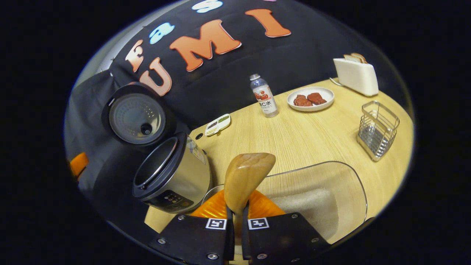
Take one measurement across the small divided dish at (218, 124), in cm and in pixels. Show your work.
Real size ≈ 16.6 cm
Opposite edges: (204, 132), (230, 117)
Apparent size = sqrt((230 - 204)^2 + (132 - 117)^2) = 30 px
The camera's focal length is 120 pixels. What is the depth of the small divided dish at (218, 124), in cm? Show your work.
Distance = focal length * real size / apparent size = 120 * 16.6 / 30 = 66.4 cm
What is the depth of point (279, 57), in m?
0.471
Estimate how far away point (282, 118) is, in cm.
41.2
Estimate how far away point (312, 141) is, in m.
0.260
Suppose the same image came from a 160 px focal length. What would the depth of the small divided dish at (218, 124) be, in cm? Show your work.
Distance = focal length * real size / apparent size = 160 * 16.6 / 30 = 88.5 cm
